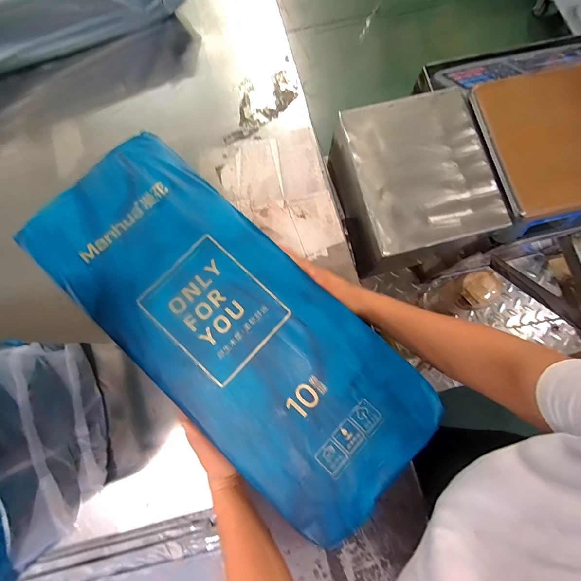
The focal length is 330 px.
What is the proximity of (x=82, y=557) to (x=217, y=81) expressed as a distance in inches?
30.14

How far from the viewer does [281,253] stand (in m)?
0.42

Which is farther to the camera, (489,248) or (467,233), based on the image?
(489,248)

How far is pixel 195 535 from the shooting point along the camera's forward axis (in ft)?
1.45

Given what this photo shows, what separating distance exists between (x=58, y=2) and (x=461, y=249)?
81.4 cm

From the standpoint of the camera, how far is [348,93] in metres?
1.56

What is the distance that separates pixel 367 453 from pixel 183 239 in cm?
34.2

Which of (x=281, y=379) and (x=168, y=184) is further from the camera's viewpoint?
(x=168, y=184)

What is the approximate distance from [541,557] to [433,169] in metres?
0.45

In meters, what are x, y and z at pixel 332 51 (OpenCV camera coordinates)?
(0.190, -1.094, 1.500)

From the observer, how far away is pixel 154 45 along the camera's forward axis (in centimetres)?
62.8

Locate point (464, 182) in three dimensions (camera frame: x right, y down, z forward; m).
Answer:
(0.259, -0.160, 0.487)

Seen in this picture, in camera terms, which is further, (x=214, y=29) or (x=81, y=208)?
(x=214, y=29)

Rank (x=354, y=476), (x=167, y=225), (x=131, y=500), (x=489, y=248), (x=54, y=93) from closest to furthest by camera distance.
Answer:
(x=354, y=476)
(x=167, y=225)
(x=131, y=500)
(x=489, y=248)
(x=54, y=93)

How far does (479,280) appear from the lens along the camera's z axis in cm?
59.8

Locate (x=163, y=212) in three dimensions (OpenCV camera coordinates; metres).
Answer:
(-0.164, -0.101, 0.425)

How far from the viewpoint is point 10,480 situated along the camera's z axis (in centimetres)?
29.3

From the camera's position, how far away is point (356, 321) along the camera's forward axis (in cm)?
40.9

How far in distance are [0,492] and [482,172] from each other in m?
0.67

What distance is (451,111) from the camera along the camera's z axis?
0.51 metres

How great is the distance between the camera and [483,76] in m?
0.55

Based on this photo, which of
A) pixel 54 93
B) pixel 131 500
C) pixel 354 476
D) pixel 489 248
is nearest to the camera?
pixel 354 476

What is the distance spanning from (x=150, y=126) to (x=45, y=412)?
470 mm
